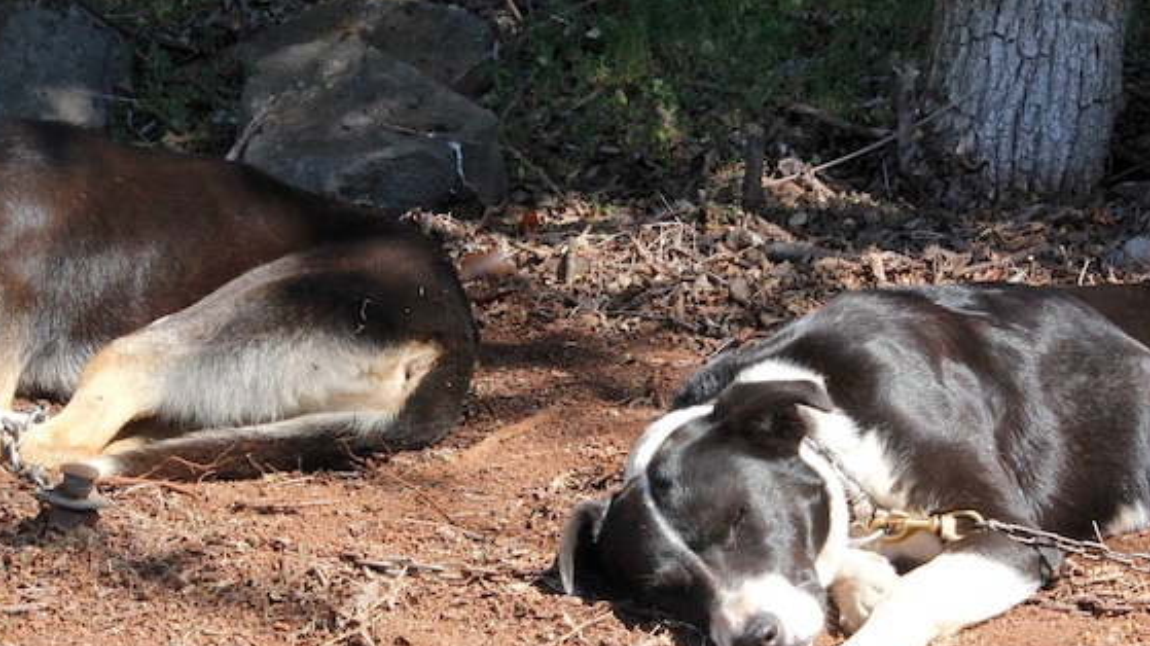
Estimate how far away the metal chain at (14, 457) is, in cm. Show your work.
Opposite edges: (38, 406), (42, 492)
True size ≈ 30.4 cm
Size in pixels = √((42 - 38)² + (492 - 406)²) = 86 px
Focal length ≈ 1840 px
Distance from the camera = focal length × true size / size in pixels = 1840 × 30.4 / 86 = 650.4 cm
